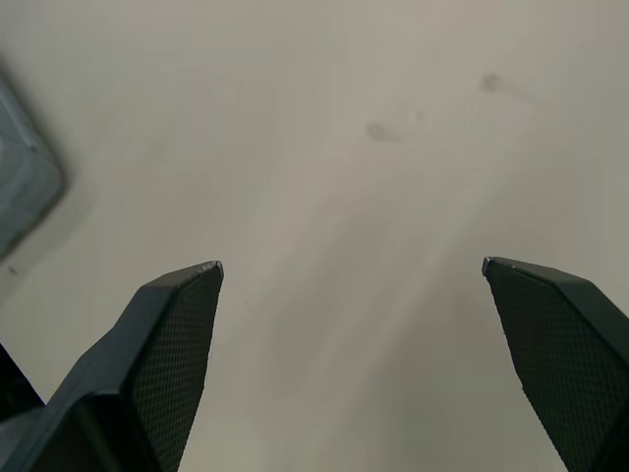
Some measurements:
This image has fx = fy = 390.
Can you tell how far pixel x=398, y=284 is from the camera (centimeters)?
15 cm
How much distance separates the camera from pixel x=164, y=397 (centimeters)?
6 cm
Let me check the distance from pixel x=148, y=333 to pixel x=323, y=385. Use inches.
4 in
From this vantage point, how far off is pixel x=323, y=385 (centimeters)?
14 cm
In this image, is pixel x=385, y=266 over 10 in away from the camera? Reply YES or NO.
NO
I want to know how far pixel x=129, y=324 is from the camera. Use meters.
0.06 m
